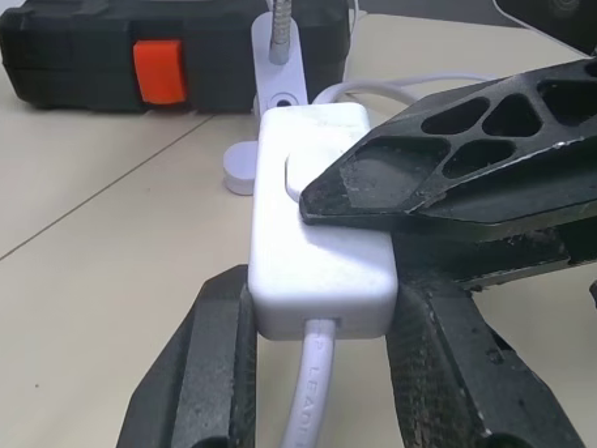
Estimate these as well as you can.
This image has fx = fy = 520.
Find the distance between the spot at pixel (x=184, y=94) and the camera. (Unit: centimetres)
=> Around 37.2 cm.
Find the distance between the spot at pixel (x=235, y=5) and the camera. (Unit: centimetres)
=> Approximately 36.3 cm.
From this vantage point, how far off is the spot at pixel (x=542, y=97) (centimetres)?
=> 8.8 cm, roughly.
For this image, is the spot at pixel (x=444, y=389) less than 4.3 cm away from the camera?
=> Nope
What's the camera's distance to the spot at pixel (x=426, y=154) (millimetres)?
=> The camera is 91 mm from the spot at pixel (x=426, y=154).
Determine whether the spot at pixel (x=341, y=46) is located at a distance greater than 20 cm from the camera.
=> Yep
